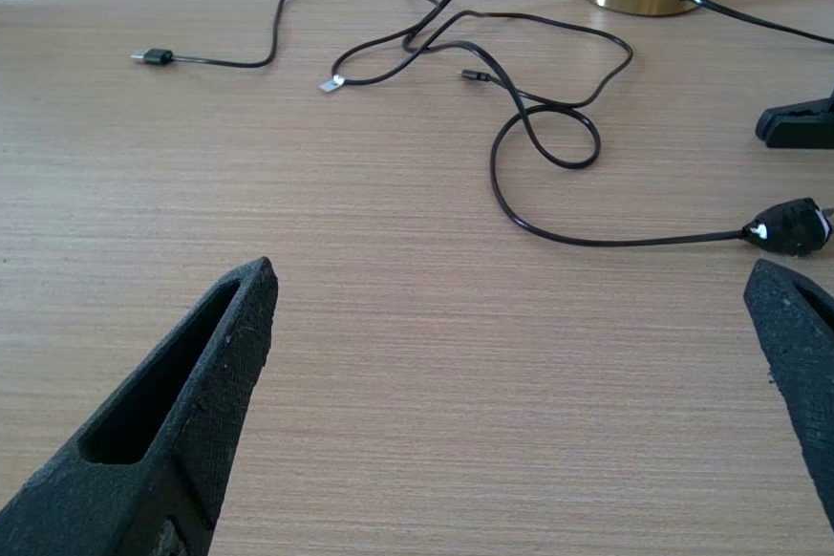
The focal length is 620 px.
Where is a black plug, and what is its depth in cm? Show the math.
Pixel: (790, 229)
Endpoints: (781, 203), (803, 255)
Size in the image = sqrt((803 - 781)^2 + (255 - 203)^2) = 56 px
Actual size ≈ 3.1 cm
Distance from the camera = focal length * actual size / size in the image = 620 * 3.1 / 56 = 34.3 cm
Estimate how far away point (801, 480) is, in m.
0.271
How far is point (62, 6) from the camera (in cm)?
50.1
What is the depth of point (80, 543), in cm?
6.3
